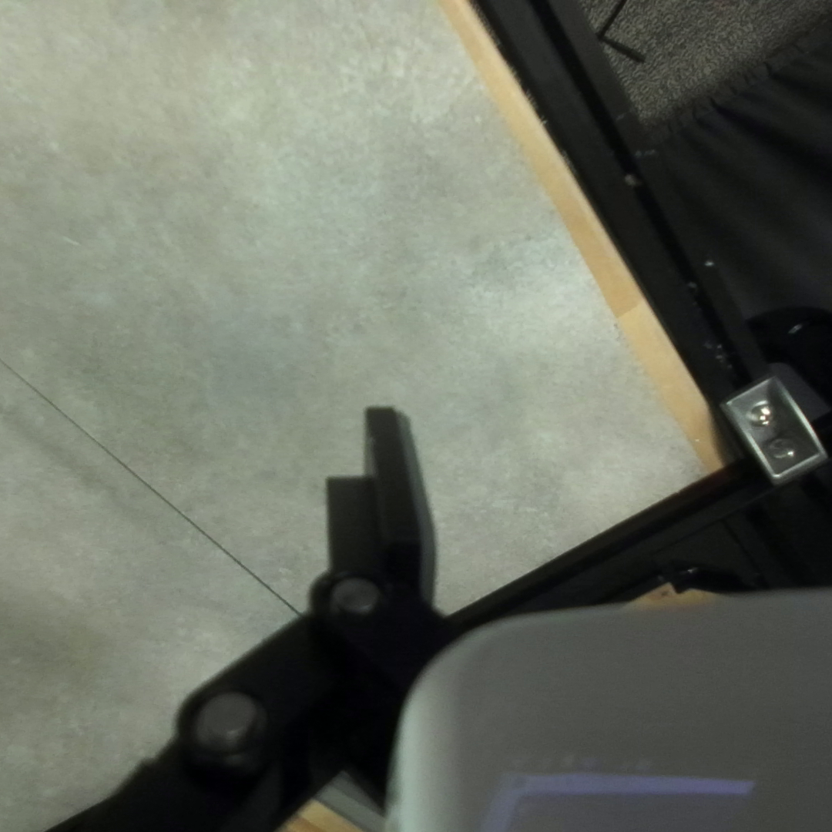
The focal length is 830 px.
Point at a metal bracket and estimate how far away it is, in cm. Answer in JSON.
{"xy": [762, 408], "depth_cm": 28.2}
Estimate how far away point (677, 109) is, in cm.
102.5
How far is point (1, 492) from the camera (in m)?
0.291
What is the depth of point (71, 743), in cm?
37.8
